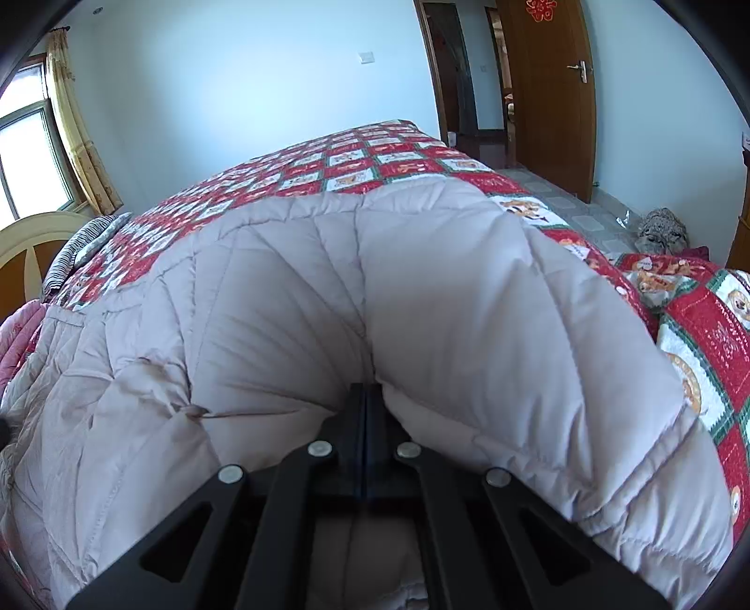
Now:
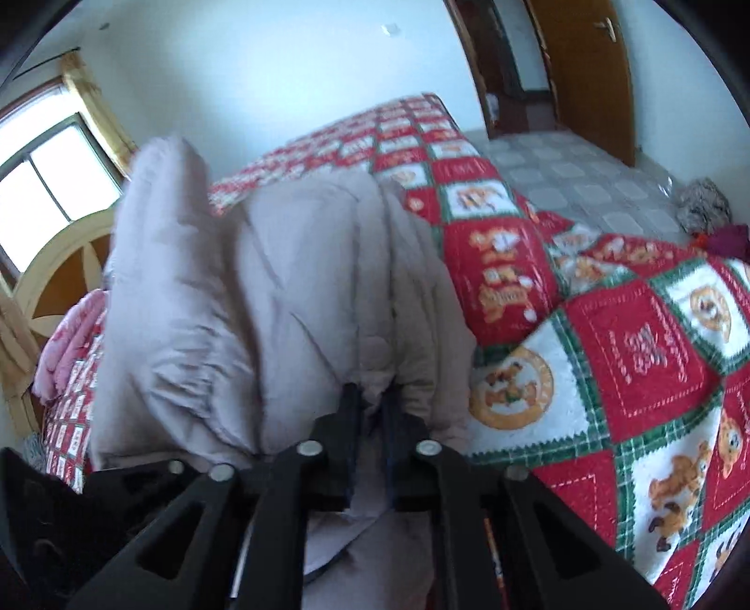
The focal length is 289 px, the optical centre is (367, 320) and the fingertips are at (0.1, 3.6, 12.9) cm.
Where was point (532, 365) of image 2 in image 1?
[677, 365]
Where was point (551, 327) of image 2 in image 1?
[670, 330]
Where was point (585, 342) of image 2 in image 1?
[696, 339]
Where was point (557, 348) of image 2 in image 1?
[684, 347]
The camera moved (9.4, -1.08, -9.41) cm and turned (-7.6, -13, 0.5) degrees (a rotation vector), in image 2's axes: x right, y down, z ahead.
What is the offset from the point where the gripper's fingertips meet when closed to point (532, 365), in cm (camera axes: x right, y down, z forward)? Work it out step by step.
In image 1: (677, 365)
Lens distortion: too large to triangulate
Estimated depth ≈ 14.2 cm
Right of the camera ≈ 9.3 cm
Down from the camera ≈ 2.5 cm
Offset = (right, down, depth) - fingertips = (9.3, 2.5, 14.2) - (0.1, 3.6, 12.9) = (9.2, -1.1, 1.3) cm
Between the fingers? no
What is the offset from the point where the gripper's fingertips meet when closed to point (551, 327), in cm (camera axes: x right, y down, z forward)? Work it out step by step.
In image 1: (670, 330)
Lens distortion: too large to triangulate
Estimated depth ≈ 15.1 cm
Right of the camera ≈ 11.3 cm
Down from the camera ≈ 0.4 cm
Offset = (right, down, depth) - fingertips = (11.3, 0.4, 15.1) - (0.1, 3.6, 12.9) = (11.2, -3.2, 2.2) cm
Between the fingers? no
